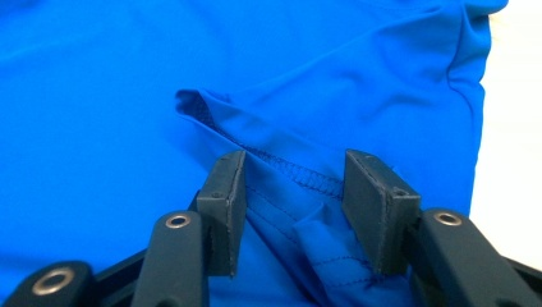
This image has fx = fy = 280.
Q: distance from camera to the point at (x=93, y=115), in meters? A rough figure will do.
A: 0.13 meters.
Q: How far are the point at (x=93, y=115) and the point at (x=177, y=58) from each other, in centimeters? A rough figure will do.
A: Estimated: 5 centimeters.
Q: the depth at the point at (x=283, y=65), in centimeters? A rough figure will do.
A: Depth: 15 centimeters.
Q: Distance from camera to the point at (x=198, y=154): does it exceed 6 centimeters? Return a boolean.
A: true
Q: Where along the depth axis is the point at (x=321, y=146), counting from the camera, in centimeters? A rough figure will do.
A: I'd estimate 12 centimeters.
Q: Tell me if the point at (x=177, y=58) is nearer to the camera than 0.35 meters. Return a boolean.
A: true
